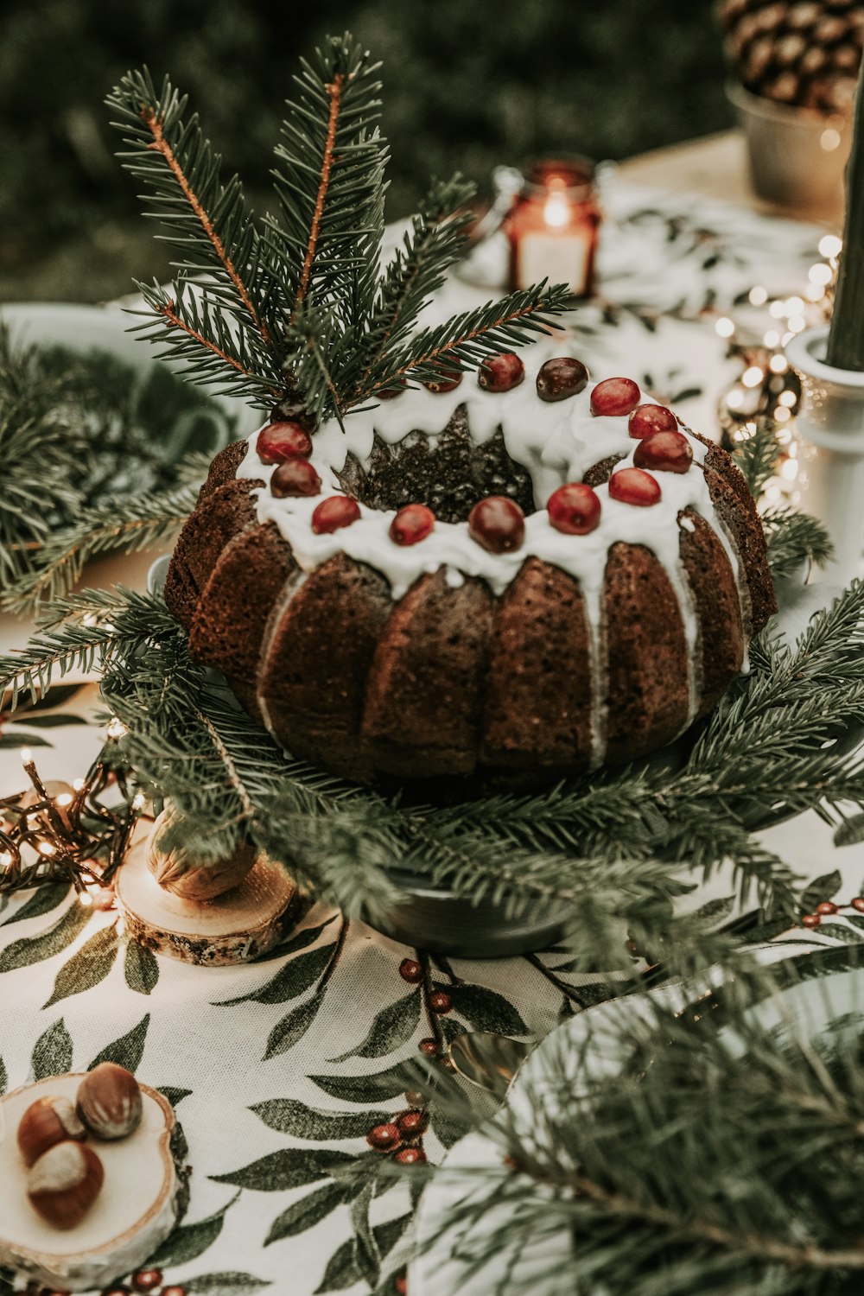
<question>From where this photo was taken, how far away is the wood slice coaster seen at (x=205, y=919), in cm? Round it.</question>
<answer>73 centimetres.</answer>
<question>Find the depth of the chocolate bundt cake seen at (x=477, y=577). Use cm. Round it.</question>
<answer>69 centimetres.</answer>
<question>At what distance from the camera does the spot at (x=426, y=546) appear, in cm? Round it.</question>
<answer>69 centimetres.</answer>
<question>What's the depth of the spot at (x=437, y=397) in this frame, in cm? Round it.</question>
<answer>77 centimetres.</answer>
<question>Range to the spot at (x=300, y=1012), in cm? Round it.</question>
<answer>72 centimetres.</answer>
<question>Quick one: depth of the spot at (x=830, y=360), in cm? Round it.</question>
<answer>81 centimetres.</answer>
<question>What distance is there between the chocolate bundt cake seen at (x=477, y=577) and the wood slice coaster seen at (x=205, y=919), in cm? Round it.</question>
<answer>18 centimetres.</answer>
